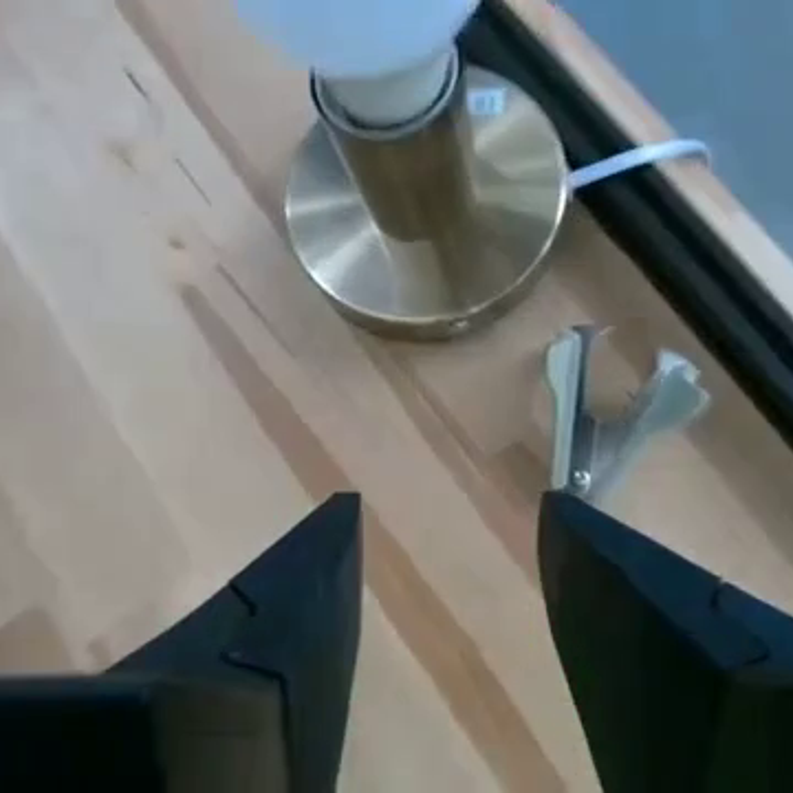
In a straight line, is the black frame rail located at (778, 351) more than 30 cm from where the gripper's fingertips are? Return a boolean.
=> False
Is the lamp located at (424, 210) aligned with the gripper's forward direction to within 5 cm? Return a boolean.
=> True
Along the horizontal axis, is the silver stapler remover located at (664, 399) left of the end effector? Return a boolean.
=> False
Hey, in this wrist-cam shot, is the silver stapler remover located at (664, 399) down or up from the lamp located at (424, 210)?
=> Down
